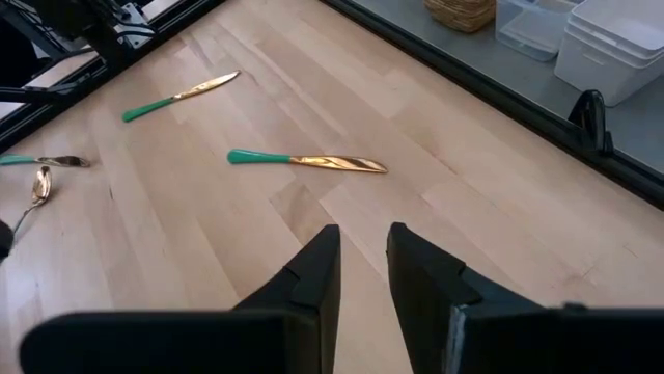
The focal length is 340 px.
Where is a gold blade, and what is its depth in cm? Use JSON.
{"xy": [354, 164], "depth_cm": 42.4}
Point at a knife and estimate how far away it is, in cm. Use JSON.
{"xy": [241, 156], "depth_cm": 47.7}
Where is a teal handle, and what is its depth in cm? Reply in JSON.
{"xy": [135, 113], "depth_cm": 59.7}
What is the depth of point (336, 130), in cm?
46.0
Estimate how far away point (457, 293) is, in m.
0.063
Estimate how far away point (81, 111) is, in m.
0.652
